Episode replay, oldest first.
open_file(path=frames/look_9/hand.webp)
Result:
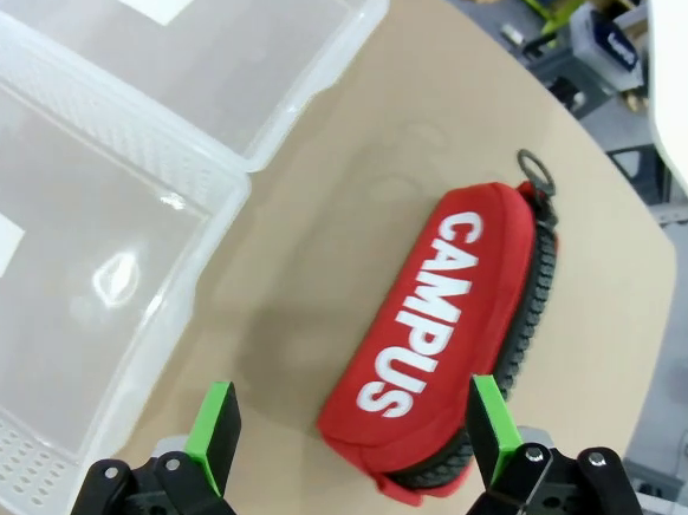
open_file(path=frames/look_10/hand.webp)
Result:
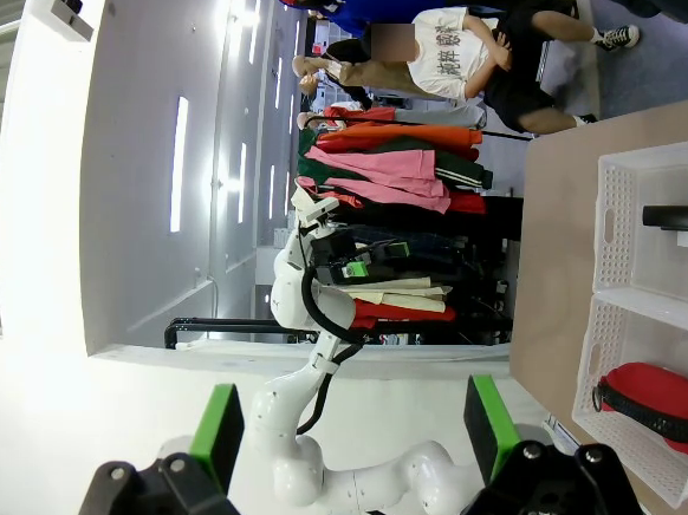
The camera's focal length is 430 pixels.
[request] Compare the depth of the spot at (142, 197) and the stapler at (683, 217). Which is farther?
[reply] That would be the spot at (142, 197).
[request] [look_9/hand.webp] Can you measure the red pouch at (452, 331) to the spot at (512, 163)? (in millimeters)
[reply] Approximately 185 mm.
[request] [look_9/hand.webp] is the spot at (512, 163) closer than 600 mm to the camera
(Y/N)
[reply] Y
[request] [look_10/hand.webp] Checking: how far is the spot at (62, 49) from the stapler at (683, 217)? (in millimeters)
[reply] It's about 2377 mm.
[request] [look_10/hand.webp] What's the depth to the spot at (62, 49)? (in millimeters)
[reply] 1605 mm, roughly.
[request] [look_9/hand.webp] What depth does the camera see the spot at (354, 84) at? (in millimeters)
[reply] It's roughly 309 mm from the lens.
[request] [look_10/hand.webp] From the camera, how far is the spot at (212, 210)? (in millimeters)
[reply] That's 3655 mm.
